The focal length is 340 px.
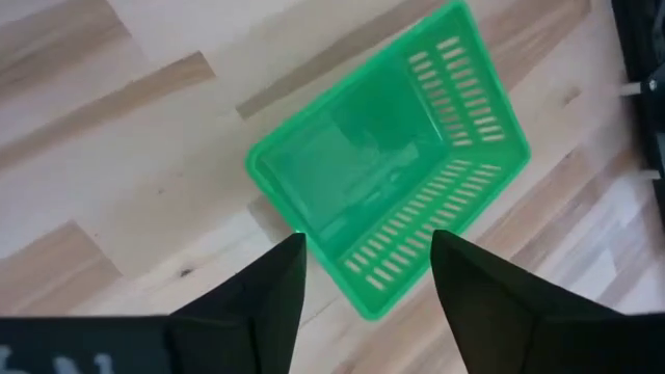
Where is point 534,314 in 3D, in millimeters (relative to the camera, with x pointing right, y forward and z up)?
(36, 59, -23)

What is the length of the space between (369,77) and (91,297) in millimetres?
218

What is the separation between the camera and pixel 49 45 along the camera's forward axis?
6.48 inches

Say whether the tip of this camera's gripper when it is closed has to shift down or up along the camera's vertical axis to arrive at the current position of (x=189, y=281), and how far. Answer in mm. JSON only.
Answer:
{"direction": "down", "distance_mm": 37}

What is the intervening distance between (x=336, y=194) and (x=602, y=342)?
0.635ft

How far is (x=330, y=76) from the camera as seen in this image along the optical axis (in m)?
0.230

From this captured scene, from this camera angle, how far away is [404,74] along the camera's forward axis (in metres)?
0.252

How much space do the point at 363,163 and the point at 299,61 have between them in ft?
0.269

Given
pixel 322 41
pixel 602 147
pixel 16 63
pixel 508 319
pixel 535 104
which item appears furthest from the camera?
pixel 602 147

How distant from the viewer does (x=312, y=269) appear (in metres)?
0.234

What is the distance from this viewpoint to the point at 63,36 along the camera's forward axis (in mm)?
167

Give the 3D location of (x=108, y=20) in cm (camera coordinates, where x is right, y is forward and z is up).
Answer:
(-12.0, 17.4, 8.9)

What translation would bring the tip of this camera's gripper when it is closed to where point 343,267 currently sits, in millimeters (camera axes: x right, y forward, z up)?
(-5, 116, -35)

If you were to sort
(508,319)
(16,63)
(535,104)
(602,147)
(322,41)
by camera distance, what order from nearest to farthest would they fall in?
(508,319), (16,63), (322,41), (535,104), (602,147)

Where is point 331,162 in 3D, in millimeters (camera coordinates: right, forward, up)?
(-2, 233, 18)

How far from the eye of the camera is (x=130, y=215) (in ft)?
0.606

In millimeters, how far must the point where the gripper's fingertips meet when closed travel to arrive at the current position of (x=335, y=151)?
132

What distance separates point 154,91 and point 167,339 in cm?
18.5

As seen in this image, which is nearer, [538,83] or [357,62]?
[357,62]

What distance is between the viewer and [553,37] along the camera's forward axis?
1.083ft

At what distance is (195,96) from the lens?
0.195 metres

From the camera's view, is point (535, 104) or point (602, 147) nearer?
point (535, 104)

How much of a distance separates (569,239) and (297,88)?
0.339 metres

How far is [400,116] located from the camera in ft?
0.832

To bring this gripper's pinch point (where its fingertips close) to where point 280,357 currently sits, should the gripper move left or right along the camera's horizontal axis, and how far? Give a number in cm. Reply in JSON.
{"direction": "left", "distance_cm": 2.4}

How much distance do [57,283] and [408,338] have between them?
242 millimetres

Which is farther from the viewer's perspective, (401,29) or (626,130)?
(626,130)
